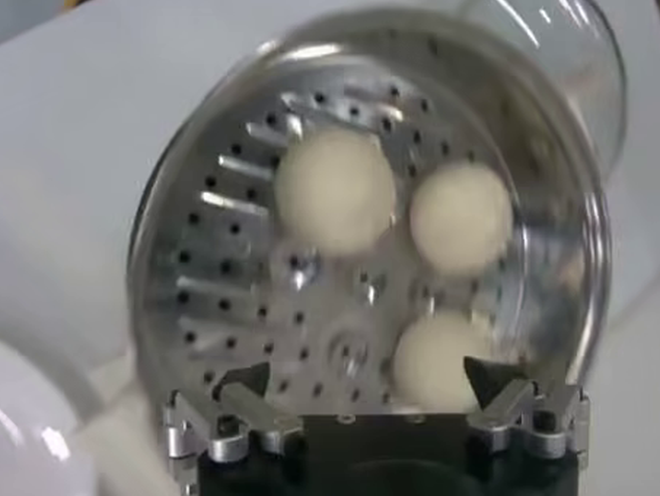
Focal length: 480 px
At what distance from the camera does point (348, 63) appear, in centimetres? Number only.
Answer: 30.5
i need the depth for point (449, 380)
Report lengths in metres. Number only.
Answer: 0.297
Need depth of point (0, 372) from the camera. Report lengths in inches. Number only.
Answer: 14.6
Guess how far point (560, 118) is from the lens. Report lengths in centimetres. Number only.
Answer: 28.9
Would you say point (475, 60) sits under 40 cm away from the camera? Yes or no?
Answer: yes
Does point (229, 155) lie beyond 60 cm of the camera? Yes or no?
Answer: no
